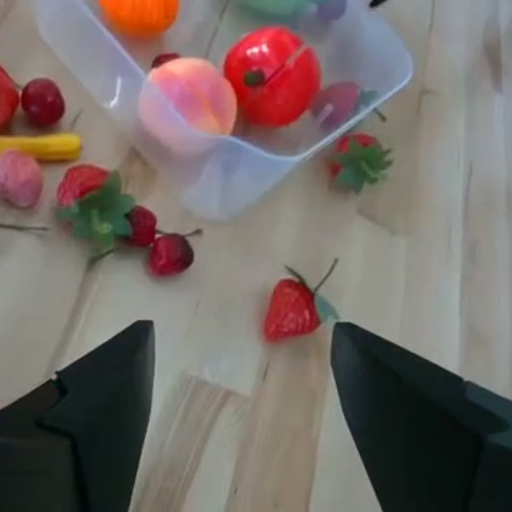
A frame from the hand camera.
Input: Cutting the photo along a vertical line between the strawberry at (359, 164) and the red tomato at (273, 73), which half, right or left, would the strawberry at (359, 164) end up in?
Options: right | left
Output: right
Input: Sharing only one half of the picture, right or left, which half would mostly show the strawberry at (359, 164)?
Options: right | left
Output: right
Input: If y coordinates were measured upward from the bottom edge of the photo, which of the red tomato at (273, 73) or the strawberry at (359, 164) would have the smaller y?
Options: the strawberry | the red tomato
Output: the strawberry
